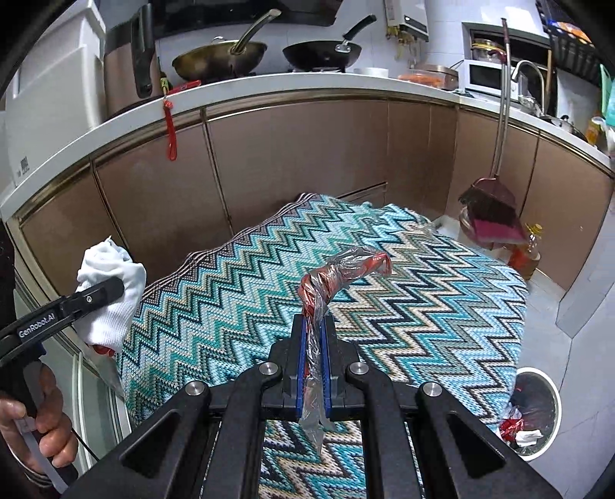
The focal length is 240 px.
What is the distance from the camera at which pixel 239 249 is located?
47.1 cm

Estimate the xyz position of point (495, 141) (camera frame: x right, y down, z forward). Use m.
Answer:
(0.877, -0.579, 0.773)

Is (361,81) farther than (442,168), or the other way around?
(442,168)

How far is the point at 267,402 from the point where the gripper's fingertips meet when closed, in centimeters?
6.7

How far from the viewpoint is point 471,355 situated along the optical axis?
0.801 ft

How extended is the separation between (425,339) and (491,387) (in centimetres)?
11.8

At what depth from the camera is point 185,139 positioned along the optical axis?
1.284ft

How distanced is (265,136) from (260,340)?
17.36 inches

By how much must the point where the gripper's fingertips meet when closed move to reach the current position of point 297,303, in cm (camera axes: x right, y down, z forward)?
(-2.4, 2.6, 22.1)

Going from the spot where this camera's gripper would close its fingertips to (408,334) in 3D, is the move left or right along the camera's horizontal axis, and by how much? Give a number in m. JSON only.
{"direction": "right", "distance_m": 0.126}

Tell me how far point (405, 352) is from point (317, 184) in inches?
20.35

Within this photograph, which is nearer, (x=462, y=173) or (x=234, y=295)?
(x=234, y=295)

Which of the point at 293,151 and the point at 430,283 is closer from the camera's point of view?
the point at 430,283

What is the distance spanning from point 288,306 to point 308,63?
0.89 meters

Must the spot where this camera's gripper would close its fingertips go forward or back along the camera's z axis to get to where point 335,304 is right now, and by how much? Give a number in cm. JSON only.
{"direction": "forward", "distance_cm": 21.1}

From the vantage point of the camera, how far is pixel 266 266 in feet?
1.39

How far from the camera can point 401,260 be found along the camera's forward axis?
0.40 metres

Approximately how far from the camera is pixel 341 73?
480mm

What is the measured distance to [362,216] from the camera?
1.628 feet

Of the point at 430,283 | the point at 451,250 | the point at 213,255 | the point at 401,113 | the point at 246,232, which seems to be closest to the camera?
the point at 430,283

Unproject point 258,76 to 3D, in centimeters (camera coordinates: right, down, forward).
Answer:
(-11.8, -40.1, 38.7)

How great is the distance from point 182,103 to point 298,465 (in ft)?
1.96

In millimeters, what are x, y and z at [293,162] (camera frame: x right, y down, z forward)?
(-51, -254, 571)

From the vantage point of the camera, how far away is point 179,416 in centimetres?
5.0

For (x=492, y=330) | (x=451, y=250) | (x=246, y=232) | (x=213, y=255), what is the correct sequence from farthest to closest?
(x=246, y=232)
(x=213, y=255)
(x=451, y=250)
(x=492, y=330)

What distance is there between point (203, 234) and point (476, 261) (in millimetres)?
598

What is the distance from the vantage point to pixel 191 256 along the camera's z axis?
440mm
